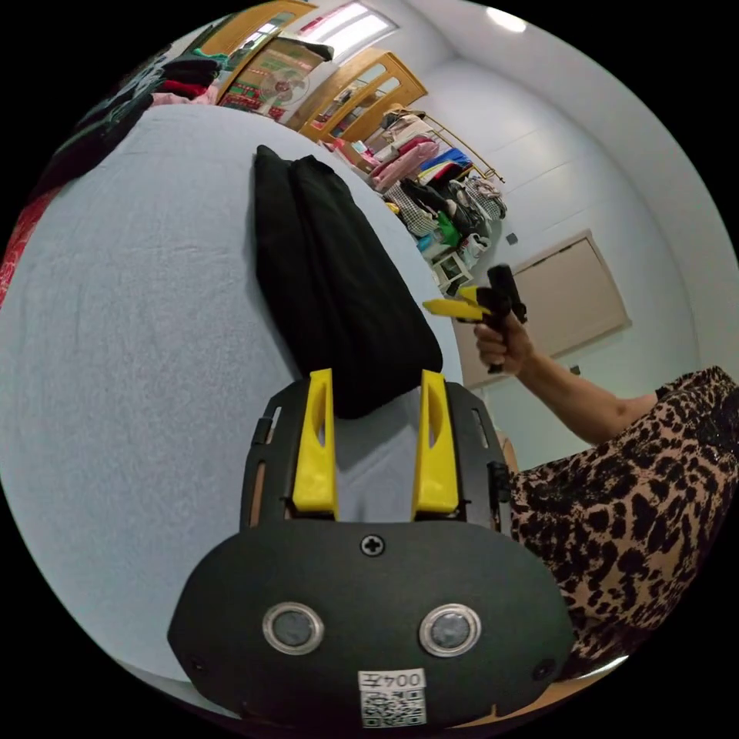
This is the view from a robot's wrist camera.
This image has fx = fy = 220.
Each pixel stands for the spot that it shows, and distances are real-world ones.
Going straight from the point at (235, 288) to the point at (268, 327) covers 5 cm.
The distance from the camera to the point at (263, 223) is 18 cm.
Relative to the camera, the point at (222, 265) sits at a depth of 16 cm.
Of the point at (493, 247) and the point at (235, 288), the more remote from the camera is the point at (493, 247).
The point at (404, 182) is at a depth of 110 cm.
